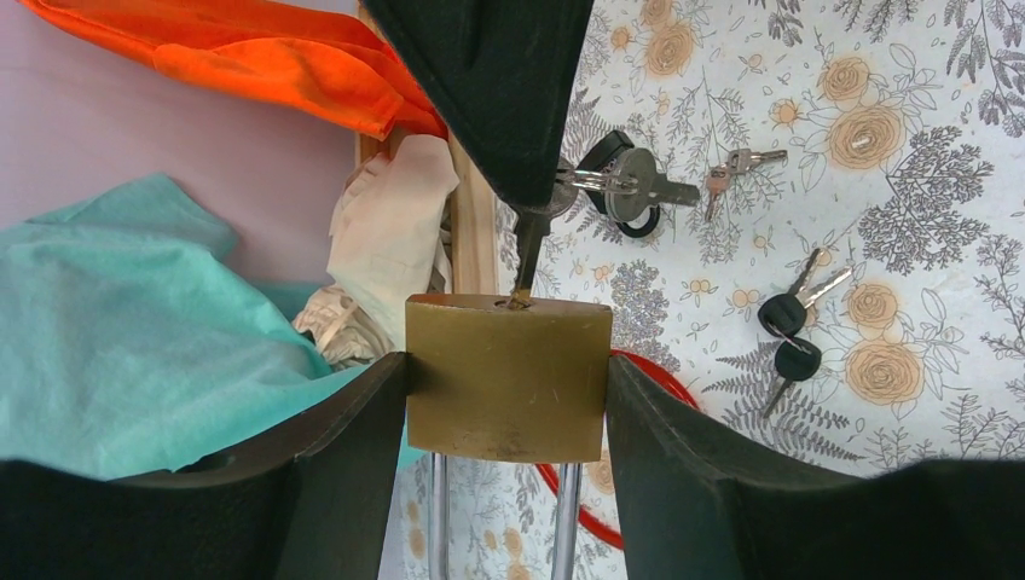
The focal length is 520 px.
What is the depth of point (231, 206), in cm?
64.2
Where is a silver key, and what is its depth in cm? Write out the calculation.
Pixel: (635, 169)
Edges: (640, 149), (654, 204)
Size in the image = sqrt((654 - 640)**2 + (204 - 149)**2) = 57 px
True size ~ 1.5 cm
Depth = focal length * true size / size in the image = 520 * 1.5 / 57 = 13.7 cm
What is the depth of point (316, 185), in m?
0.714
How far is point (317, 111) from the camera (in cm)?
34.4
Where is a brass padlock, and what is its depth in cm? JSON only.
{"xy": [510, 363], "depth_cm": 13.9}
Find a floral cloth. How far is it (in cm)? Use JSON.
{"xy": [873, 85], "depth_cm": 32.0}
